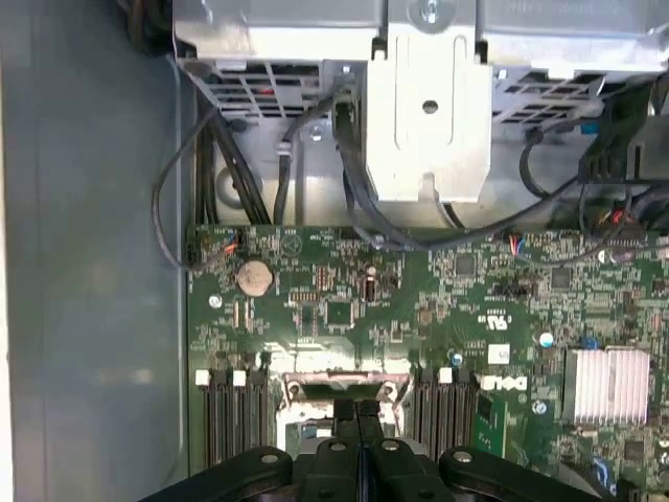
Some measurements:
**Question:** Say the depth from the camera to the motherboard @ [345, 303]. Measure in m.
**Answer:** The motherboard @ [345, 303] sits about 0.244 m away.

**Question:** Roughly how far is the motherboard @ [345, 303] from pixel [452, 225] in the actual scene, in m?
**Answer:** approx 0.082 m

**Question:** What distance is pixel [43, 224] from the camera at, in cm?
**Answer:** Roughly 11.9 cm.

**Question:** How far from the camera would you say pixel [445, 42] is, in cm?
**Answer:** Depth: 15.6 cm.

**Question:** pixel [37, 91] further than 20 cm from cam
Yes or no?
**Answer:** No.

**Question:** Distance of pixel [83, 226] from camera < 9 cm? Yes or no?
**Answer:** No.

